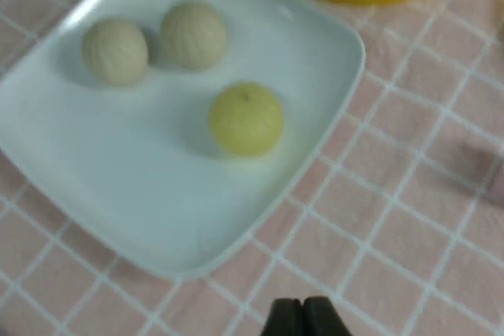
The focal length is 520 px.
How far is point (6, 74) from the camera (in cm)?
41.9
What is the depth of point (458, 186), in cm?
37.8
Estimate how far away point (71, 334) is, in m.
0.363
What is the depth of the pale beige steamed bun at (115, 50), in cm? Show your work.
Real size ≈ 5.0 cm
Edges: (115, 18), (115, 85)
Size in the image = 85 - 18 = 67 px
Depth = focal length · real size / size in the image = 520 · 5.0 / 67 = 38.8 cm
